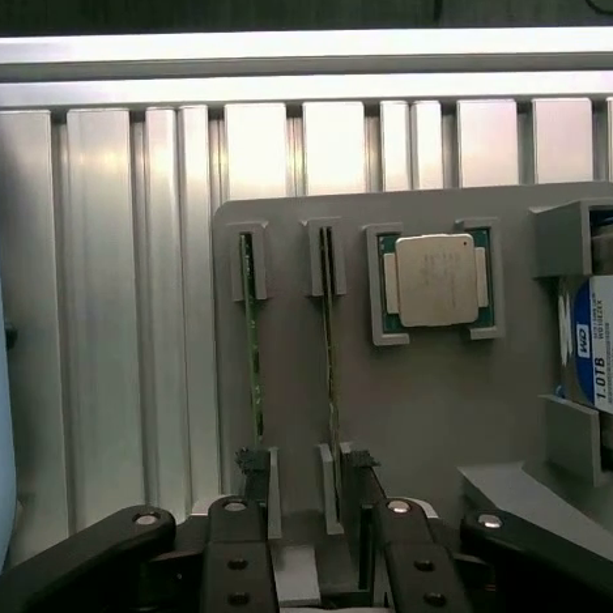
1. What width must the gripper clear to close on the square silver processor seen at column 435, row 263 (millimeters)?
Best guess: 38 mm.
